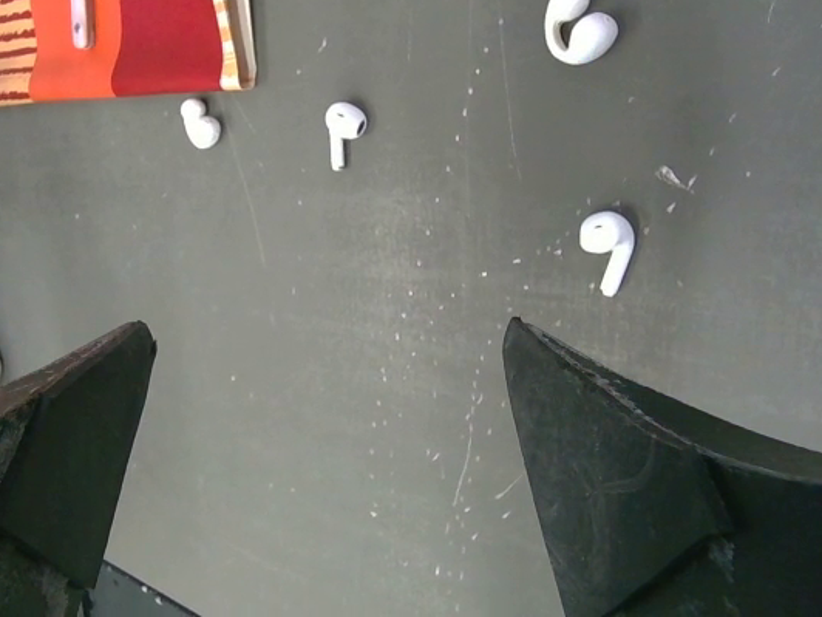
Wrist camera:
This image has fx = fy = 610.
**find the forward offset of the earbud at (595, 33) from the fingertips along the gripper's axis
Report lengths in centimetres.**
Around 11.0cm forward.

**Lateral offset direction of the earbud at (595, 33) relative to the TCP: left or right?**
Right, no doubt.

